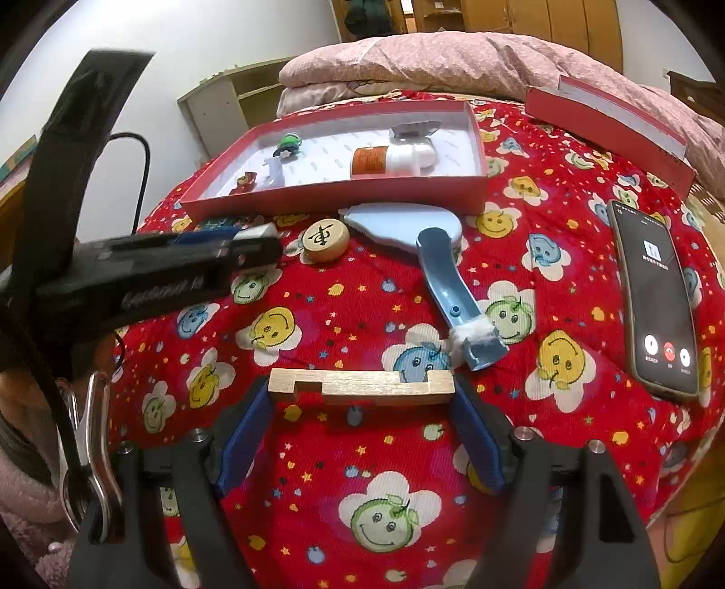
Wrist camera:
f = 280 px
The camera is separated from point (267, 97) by 1.250 meters.
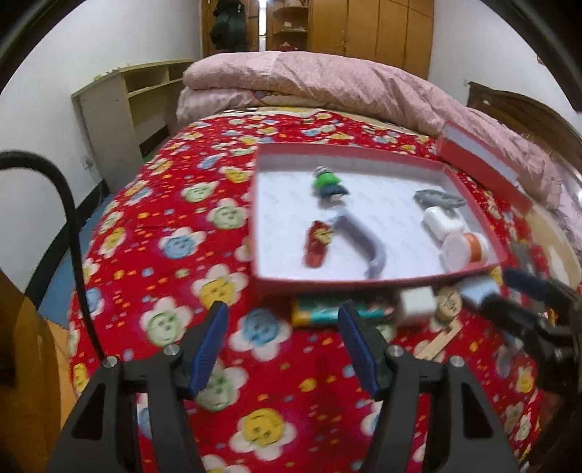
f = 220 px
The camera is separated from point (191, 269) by 0.170 meters.
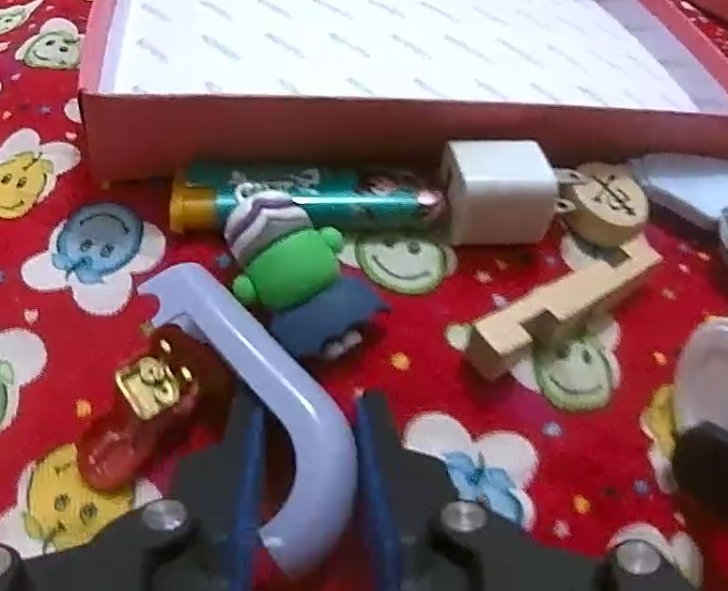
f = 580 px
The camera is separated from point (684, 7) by 0.382 meters.
